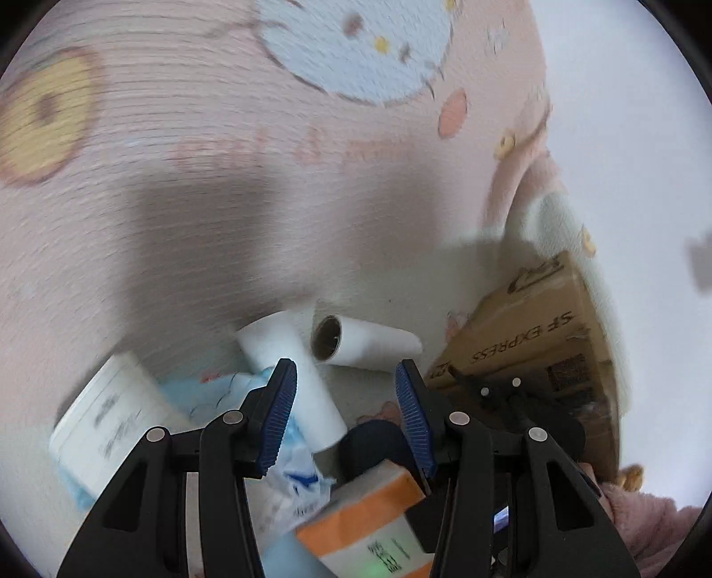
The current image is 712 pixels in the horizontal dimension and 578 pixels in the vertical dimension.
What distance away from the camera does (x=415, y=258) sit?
0.356m

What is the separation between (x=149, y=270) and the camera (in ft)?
0.425

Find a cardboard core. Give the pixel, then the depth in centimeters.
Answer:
(365,343), 22.4 centimeters

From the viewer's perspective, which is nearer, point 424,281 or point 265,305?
point 265,305

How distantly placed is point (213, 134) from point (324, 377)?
20.2 cm

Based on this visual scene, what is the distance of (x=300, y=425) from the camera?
0.530 feet

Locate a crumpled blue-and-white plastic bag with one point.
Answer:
(214, 391)

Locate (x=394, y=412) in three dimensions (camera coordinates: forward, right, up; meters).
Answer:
(0.261, 0.046, -0.119)

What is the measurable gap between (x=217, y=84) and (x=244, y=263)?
11.8cm

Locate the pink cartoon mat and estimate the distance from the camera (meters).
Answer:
(223, 178), 0.131 meters

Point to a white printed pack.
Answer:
[107,423]

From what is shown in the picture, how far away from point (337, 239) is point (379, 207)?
0.190ft

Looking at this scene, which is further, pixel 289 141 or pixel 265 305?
pixel 265 305

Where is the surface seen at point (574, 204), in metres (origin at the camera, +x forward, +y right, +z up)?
(0.362, 0.424, 0.174)

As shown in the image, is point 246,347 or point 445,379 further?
point 445,379

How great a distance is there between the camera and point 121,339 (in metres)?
0.129

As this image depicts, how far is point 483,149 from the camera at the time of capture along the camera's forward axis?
0.343 meters

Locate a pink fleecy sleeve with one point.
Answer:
(645, 511)

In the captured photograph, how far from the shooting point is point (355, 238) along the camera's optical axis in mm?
250

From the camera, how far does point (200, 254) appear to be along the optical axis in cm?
15.1

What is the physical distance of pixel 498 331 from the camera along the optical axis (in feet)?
0.868

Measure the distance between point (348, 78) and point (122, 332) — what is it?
21.5 cm

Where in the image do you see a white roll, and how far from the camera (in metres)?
(314, 404), 0.174 metres
